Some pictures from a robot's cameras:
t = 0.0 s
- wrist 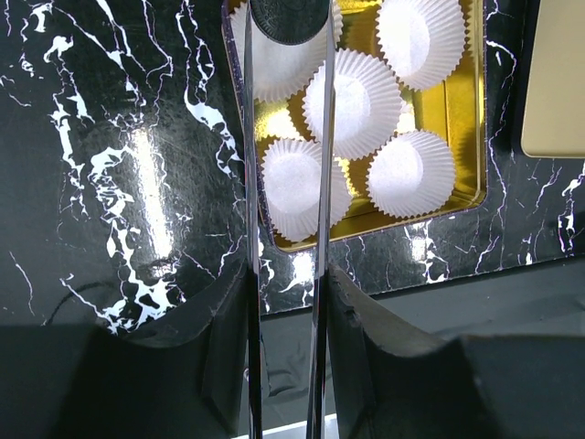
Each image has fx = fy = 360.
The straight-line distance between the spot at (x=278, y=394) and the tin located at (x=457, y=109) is 30.0 centimetres.
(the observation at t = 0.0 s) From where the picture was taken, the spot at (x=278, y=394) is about 34.4 centimetres away.
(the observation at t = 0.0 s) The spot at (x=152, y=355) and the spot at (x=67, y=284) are 28.8 centimetres apart.
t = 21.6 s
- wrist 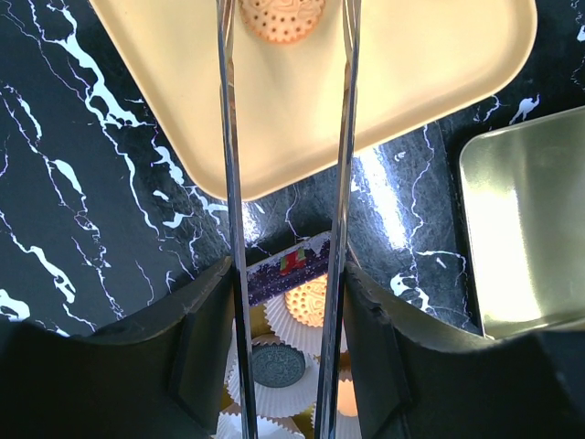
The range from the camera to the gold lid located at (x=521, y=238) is 25.7 centimetres.
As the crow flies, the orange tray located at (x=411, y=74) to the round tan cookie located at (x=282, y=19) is 8.4 centimetres.
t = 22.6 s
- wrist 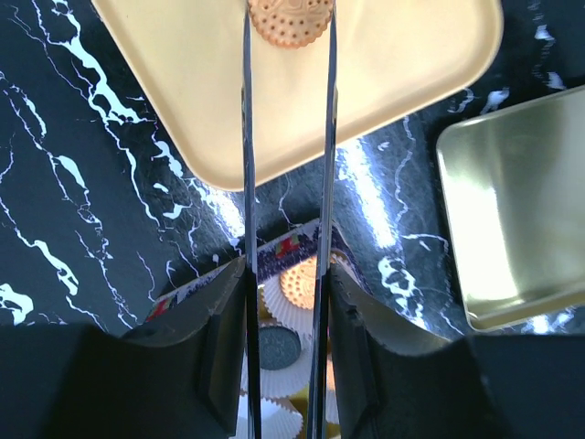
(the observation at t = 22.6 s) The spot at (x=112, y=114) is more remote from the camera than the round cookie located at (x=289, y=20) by 3.2 centimetres.
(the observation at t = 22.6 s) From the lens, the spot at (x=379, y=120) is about 24.2 centimetres away.
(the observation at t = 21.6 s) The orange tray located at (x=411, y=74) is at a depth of 21.7 centimetres.
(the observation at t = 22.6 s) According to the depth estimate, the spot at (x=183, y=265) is 28.6 centimetres from the camera.
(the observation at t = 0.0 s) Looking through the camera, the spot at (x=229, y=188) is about 28.5 centimetres away.
